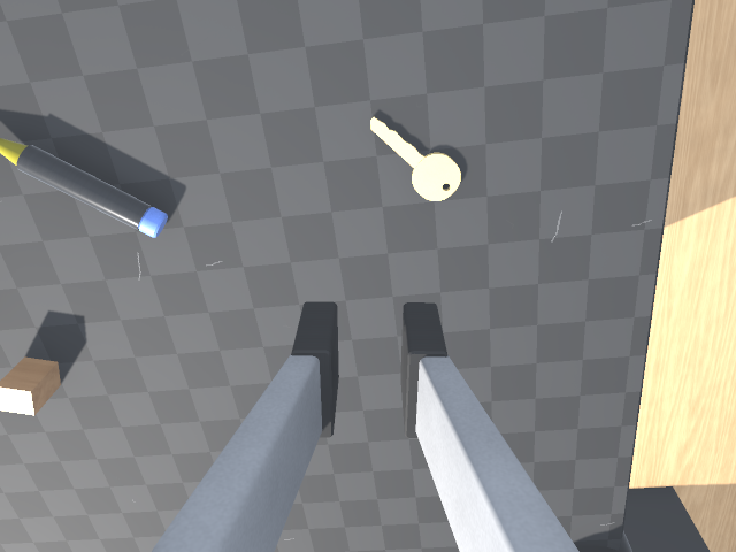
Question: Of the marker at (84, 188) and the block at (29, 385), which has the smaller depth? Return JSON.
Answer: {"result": "marker"}

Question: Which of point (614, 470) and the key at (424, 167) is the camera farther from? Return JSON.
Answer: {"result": "point (614, 470)"}

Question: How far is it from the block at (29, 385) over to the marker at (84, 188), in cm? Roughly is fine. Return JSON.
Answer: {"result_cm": 13}

